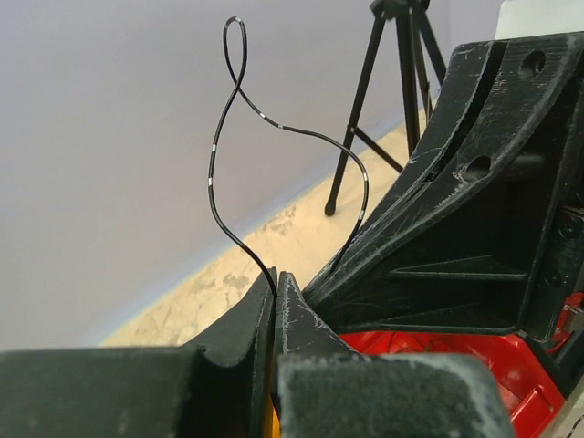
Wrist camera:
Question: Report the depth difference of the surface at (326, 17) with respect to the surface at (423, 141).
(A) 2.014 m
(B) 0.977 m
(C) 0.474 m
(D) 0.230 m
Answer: C

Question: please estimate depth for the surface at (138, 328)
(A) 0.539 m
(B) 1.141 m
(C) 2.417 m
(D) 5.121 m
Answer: A

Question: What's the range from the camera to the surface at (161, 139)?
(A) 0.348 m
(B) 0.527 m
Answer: B

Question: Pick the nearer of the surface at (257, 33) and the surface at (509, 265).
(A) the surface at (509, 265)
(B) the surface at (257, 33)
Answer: A

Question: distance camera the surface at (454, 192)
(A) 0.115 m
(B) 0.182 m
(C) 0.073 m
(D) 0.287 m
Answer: A

